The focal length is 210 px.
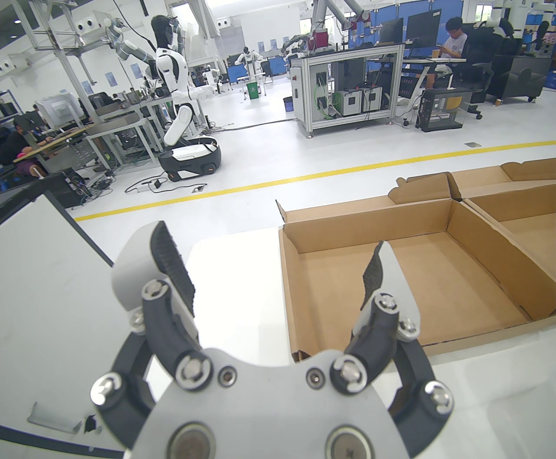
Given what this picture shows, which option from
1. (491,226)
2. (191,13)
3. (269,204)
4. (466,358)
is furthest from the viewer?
(191,13)

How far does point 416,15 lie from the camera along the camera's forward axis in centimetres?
206.6

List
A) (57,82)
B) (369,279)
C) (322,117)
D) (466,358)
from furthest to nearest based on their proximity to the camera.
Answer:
(57,82), (322,117), (466,358), (369,279)

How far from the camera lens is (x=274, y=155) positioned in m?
2.576

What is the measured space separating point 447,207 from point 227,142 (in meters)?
3.366

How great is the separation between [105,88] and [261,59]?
3.883 m

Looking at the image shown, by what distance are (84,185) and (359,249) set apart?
11.975 feet

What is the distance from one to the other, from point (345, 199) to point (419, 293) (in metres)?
1.492

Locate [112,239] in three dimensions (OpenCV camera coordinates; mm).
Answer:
(-1457, 67, 1857)

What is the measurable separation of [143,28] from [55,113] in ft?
8.219

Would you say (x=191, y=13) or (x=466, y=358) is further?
(x=191, y=13)

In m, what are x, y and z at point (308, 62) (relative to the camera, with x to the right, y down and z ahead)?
(0.437, -1.989, 2.350)

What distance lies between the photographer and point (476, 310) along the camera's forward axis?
26.3cm

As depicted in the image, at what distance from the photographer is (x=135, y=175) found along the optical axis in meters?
2.924

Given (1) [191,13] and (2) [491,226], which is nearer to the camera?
(2) [491,226]

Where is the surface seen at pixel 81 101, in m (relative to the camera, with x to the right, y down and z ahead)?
(-2.820, -1.940, 2.856)

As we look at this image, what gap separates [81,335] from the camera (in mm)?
395

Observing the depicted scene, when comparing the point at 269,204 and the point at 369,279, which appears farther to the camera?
the point at 269,204

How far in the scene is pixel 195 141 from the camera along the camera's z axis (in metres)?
2.521

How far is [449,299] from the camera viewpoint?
284 millimetres

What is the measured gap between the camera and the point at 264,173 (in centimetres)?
227.0

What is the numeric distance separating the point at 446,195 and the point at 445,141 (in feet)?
8.298

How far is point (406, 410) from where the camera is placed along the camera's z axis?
0.200 feet
